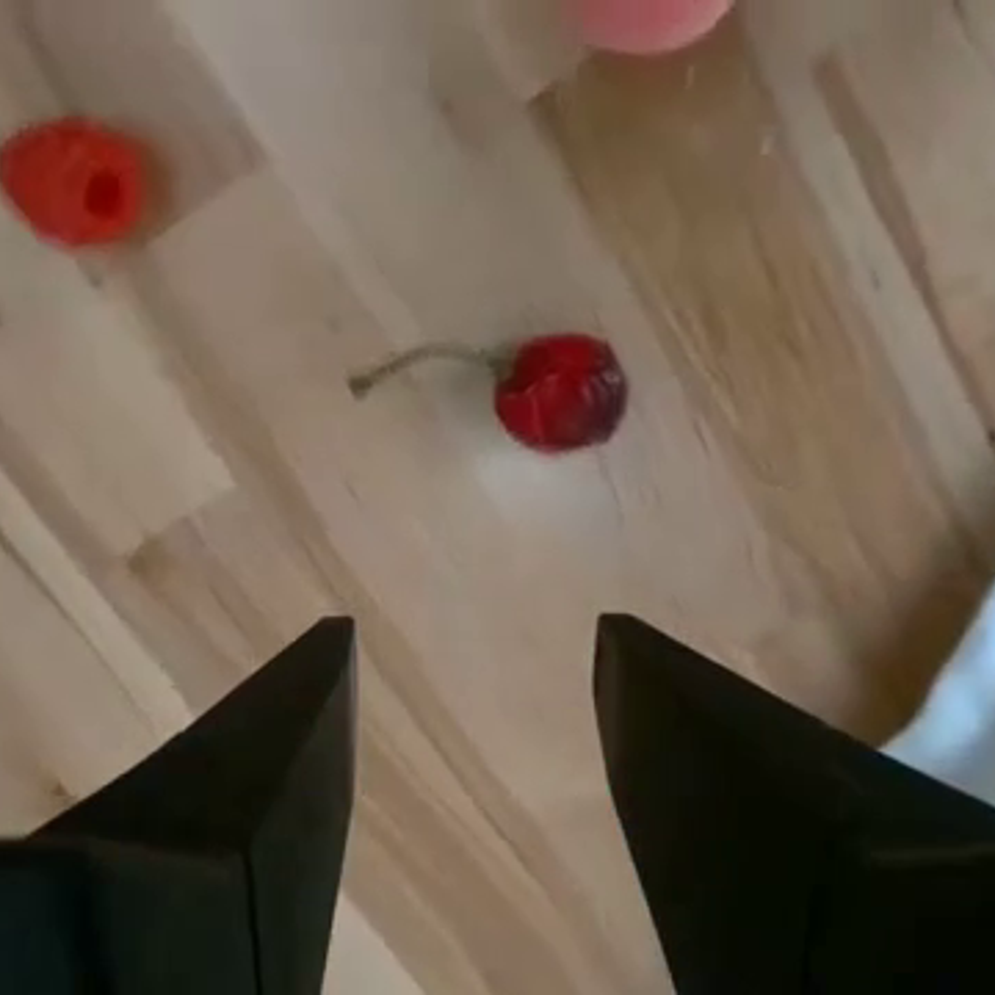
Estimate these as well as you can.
1. Would turning the camera left swing it toward or away from the red berry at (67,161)?
toward
2. Exchanging the red berry with the dark red fruit at (559,374), does the dark red fruit at (559,374) travel toward the image's left or right side?
left
3. If a level laser beam moves upward across the image from its bottom, which of the dark red fruit at (559,374) or the red berry does it cross first?
the dark red fruit
